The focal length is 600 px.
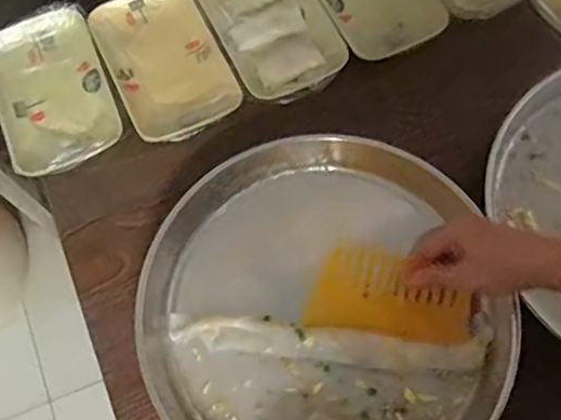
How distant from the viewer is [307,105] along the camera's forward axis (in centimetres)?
70.8

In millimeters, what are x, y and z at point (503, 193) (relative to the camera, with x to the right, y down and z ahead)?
(232, -17, 627)

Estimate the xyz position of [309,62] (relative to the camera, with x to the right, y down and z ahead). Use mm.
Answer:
(32, -163, 670)

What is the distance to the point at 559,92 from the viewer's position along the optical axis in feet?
2.11

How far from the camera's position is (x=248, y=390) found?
57.7 centimetres

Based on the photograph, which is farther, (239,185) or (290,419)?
(239,185)

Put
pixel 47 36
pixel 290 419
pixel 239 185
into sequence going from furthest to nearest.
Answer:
1. pixel 47 36
2. pixel 239 185
3. pixel 290 419

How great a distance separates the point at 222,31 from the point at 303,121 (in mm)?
137

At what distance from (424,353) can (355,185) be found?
7.40 inches

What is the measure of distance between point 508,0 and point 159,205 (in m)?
0.45

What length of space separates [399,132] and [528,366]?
0.978ft

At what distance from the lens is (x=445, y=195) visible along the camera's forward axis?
60.1 centimetres

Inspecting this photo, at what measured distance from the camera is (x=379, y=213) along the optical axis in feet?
2.14

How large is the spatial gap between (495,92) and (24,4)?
0.93 metres

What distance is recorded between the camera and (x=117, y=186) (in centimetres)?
63.6

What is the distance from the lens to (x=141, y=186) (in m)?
0.64

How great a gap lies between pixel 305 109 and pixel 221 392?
33.4cm

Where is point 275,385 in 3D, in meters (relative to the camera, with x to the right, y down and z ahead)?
(-0.005, 0.170, 0.577)

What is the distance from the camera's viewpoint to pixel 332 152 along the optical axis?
63.0 cm

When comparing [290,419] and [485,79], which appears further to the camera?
[485,79]

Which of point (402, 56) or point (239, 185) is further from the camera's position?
point (402, 56)

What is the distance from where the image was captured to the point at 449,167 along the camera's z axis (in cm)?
70.9

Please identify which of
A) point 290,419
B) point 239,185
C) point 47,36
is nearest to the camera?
point 290,419
